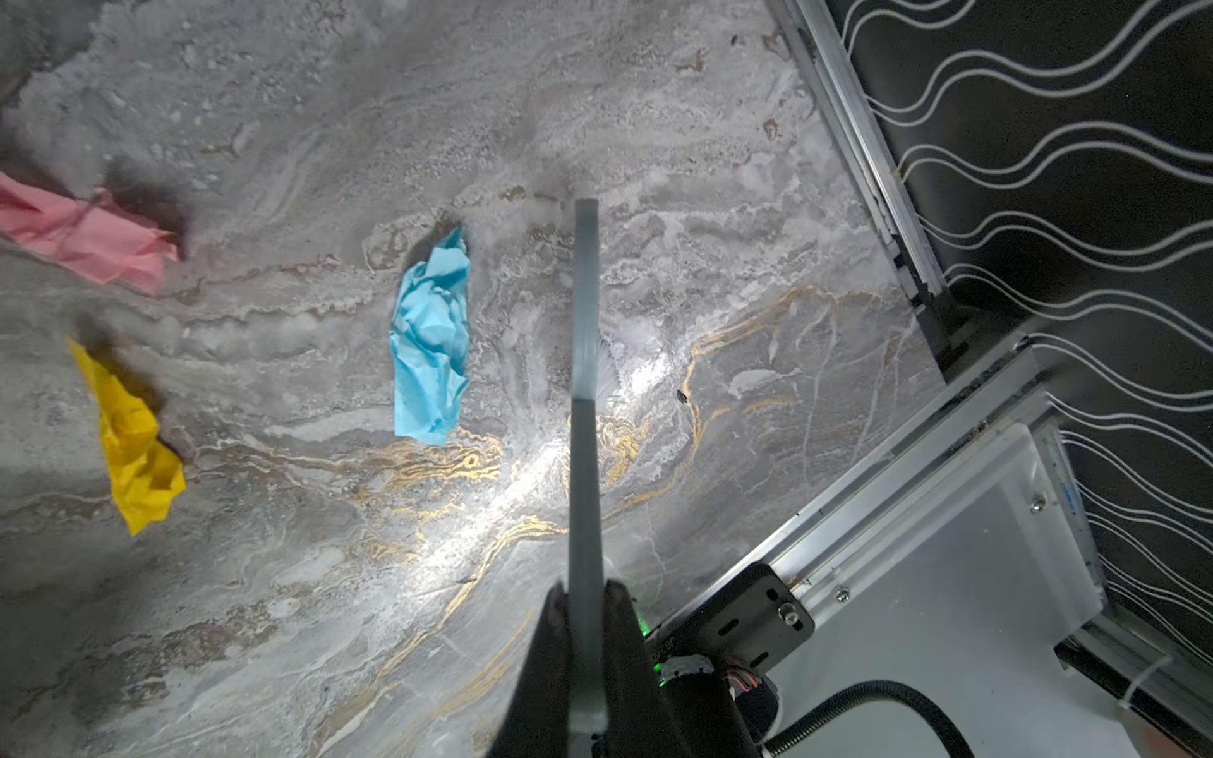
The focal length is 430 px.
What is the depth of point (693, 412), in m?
0.242
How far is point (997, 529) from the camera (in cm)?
30.3
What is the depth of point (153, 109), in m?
0.168
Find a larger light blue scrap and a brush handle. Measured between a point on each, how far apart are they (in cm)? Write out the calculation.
Larger light blue scrap: pixel (431, 304), depth ≈ 19.1 cm
Brush handle: pixel (587, 696), depth ≈ 7.2 cm
Gap across the image ≈ 10.5 cm
Depth gap = 19.1 - 7.2 = 11.9 cm
Distance = √(gap across the image² + depth gap²) = √(10.5² + 11.9²) = 15.9 cm
